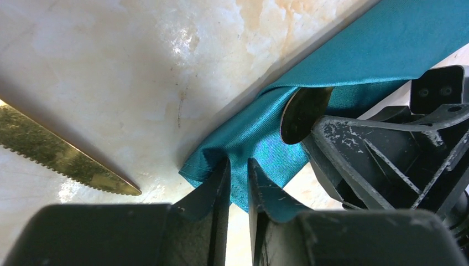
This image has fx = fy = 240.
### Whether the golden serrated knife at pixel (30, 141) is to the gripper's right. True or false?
false

